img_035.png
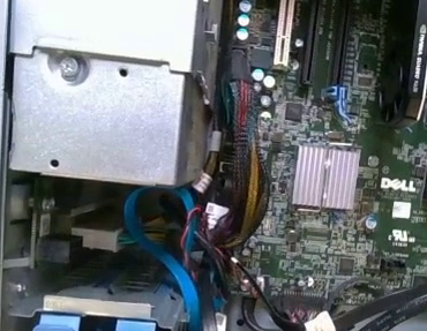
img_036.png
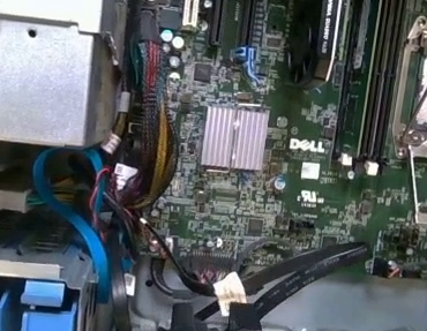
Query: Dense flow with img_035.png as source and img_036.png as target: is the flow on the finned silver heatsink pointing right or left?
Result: left
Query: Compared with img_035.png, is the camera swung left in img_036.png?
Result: no
